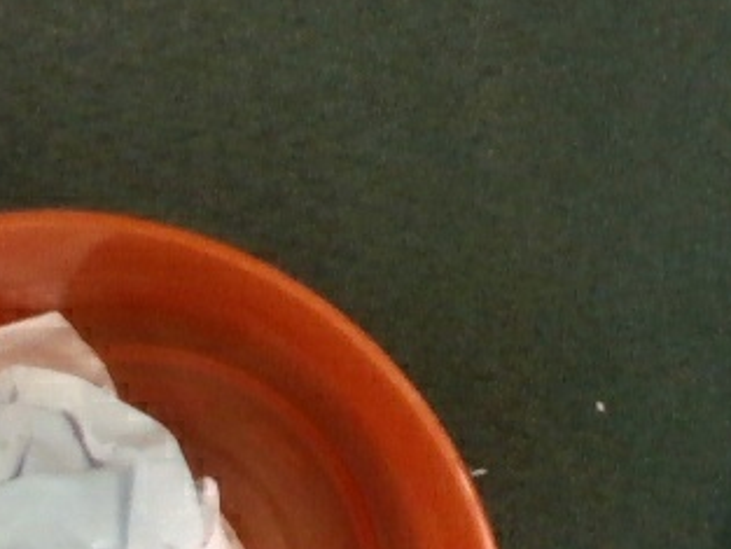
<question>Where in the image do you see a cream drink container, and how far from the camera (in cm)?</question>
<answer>I don't see any cream drink container in this image.</answer>
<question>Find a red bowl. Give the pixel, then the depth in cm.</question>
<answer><414, 519>, 21 cm</answer>
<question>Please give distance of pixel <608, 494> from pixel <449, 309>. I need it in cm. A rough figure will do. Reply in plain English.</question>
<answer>4 cm</answer>
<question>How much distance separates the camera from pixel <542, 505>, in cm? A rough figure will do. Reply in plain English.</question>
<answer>Depth: 23 cm.</answer>
